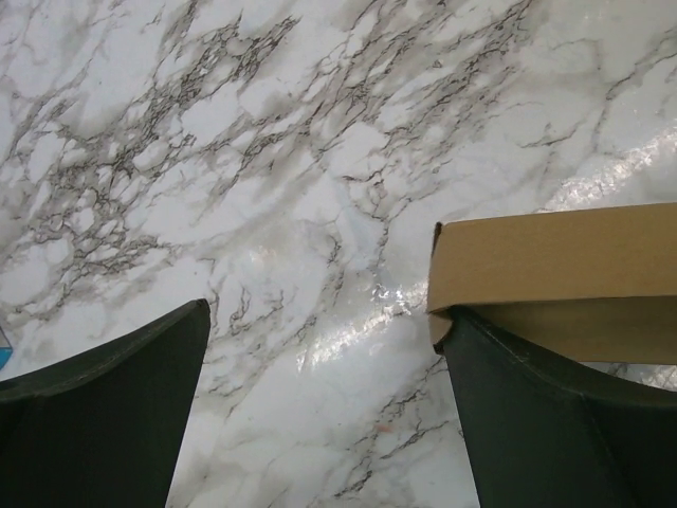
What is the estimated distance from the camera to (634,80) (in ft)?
0.73

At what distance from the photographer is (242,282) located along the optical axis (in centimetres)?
30.3

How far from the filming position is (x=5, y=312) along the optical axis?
40.5 cm

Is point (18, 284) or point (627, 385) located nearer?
point (627, 385)

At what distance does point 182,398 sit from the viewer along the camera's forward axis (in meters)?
0.12

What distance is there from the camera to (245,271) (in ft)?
0.99

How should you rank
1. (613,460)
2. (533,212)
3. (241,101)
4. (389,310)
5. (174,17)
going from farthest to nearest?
1. (174,17)
2. (241,101)
3. (389,310)
4. (533,212)
5. (613,460)

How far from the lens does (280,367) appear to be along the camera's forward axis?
0.28m

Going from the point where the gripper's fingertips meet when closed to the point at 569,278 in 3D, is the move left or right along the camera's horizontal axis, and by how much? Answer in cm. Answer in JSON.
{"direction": "right", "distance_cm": 7.1}

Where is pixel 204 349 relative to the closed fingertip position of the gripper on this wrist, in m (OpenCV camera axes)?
(-0.042, 0.013, -0.003)

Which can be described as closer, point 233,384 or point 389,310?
point 389,310

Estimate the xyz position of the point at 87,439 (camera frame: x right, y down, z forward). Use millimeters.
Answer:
(-49, 35, 79)

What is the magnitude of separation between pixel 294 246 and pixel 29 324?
0.958ft

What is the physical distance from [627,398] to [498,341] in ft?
0.13

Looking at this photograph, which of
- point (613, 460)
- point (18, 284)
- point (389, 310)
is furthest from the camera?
point (18, 284)

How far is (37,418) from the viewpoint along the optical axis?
0.218 ft

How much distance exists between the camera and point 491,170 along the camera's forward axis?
0.803ft

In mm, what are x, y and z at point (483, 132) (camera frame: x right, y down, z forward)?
(86, -76, 249)

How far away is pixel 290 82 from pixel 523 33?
0.523 feet

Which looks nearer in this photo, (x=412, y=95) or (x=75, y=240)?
(x=412, y=95)

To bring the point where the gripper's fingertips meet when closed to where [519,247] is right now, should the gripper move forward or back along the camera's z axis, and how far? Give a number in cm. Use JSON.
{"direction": "back", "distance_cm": 2.0}

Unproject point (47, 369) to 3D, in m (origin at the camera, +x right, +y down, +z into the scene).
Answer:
(-0.061, 0.023, 0.085)

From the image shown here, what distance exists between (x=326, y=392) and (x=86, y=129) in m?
0.34

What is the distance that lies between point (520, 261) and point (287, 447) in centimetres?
21.5

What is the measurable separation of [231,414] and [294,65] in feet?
0.85

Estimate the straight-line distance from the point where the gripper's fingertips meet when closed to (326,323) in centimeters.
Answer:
12.7

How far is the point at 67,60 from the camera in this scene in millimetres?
415
